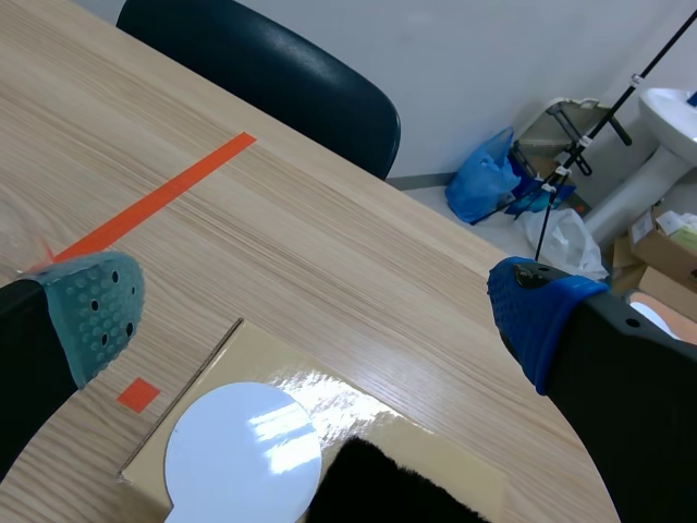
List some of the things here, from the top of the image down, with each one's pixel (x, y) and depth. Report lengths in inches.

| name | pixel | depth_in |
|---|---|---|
| black chair | [249, 56] | 23.3 |
| white sink | [667, 112] | 68.2 |
| blue plastic bag | [487, 174] | 72.1 |
| cardboard box | [649, 242] | 67.8 |
| white plastic bag | [569, 246] | 71.8 |
| clear plastic cup | [23, 248] | 12.9 |
| cardboard box | [628, 270] | 72.9 |
| cardboard box | [653, 282] | 68.4 |
| cardboard box | [339, 410] | 8.8 |
| white round disc | [247, 452] | 7.6 |
| black fuzzy object | [363, 484] | 7.8 |

